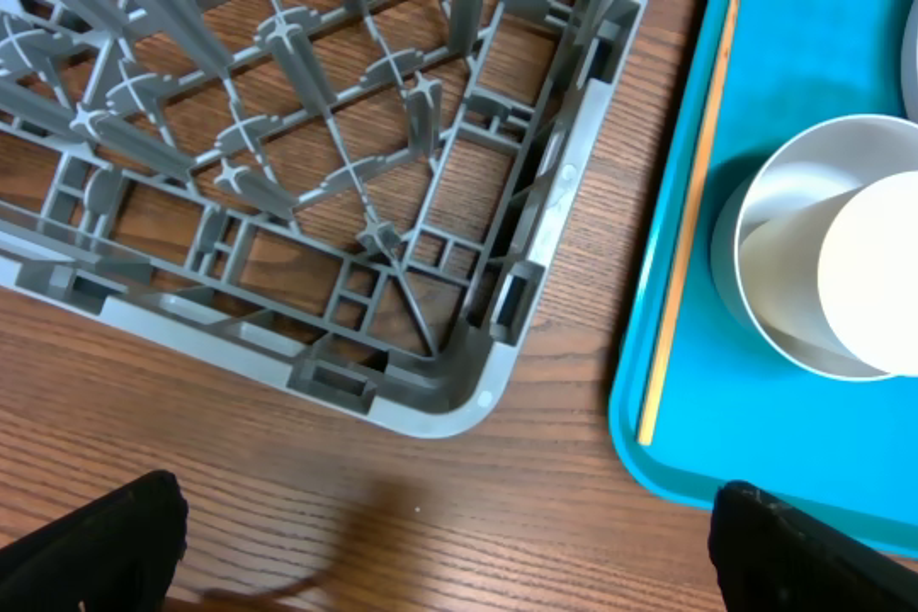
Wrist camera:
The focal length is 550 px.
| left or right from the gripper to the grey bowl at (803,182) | Right |
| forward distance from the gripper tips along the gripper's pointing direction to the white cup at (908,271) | 4.8 in |
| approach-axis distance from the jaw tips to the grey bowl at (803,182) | 8.5 in |
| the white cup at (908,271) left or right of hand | Right |
